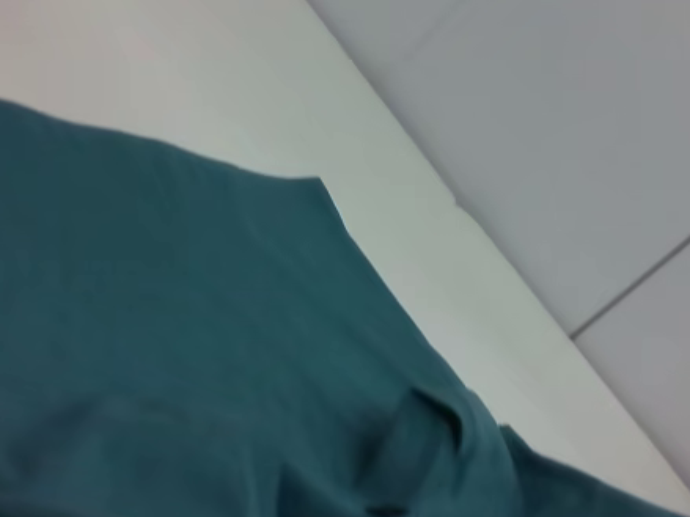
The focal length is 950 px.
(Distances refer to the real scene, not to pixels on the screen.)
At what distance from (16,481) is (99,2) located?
1.472 feet

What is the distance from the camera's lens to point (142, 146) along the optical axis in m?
0.57

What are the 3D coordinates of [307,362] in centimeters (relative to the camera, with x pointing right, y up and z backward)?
(-2.1, -5.8, -53.2)

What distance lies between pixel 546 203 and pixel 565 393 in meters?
0.26

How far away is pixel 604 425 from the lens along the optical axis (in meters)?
0.87

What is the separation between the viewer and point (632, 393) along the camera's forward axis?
0.97 meters

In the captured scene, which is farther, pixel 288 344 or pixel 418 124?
pixel 418 124

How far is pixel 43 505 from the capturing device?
0.32 metres

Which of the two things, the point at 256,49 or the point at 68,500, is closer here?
the point at 68,500

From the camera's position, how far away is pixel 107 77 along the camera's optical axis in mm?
602

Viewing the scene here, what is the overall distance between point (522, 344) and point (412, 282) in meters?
0.16

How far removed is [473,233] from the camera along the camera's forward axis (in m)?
1.02

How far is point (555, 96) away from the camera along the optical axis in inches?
41.27

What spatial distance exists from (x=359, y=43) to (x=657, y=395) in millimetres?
551

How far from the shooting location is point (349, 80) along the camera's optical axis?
110.8 centimetres

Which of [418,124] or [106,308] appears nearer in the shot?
[106,308]

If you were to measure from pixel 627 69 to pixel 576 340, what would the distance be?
0.29 m

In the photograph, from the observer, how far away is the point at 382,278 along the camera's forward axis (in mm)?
714

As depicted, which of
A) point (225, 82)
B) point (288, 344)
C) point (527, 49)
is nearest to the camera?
point (288, 344)

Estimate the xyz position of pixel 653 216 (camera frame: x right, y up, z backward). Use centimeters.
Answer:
(31.2, 4.3, -97.9)

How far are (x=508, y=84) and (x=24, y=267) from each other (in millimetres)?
773

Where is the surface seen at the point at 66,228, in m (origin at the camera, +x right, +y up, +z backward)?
(-0.130, 0.014, -0.448)

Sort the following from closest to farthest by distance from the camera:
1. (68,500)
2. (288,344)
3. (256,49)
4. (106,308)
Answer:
(68,500), (106,308), (288,344), (256,49)
